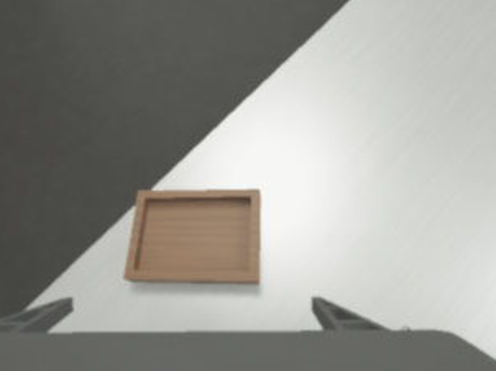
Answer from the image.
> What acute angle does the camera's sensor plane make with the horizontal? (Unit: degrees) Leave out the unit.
27
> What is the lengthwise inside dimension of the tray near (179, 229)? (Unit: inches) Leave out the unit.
3
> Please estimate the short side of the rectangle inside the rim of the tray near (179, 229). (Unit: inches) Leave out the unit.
2
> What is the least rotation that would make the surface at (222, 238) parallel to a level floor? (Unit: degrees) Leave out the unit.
0
